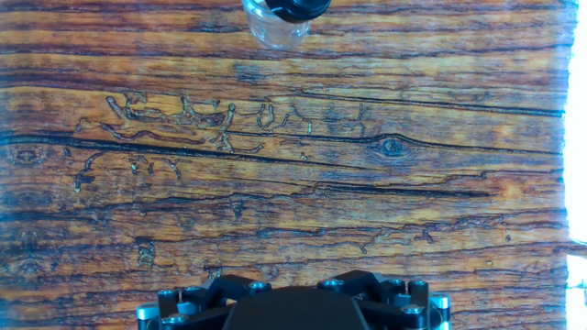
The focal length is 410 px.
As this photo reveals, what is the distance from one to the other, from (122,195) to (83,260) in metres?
0.082

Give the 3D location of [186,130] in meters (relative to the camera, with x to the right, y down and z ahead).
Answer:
(-0.118, -0.043, 0.444)

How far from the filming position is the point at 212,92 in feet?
1.454

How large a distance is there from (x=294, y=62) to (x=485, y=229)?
0.899 feet

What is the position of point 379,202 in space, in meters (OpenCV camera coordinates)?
(0.089, 0.034, 0.448)

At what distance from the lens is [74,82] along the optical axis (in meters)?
0.440

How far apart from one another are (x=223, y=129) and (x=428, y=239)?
252 mm

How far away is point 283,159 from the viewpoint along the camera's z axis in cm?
44.6

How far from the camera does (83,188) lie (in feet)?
1.452

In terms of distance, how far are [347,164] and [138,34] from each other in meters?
0.262

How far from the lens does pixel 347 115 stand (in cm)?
44.6

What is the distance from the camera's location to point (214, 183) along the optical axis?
1.459 feet

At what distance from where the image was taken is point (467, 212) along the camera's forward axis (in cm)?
45.0

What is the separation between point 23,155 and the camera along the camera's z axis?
441 millimetres

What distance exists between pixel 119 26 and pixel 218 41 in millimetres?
105

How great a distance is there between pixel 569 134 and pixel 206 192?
0.396 metres

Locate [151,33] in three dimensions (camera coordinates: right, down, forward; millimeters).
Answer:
(-154, -146, 440)

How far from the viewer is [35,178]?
44.2cm
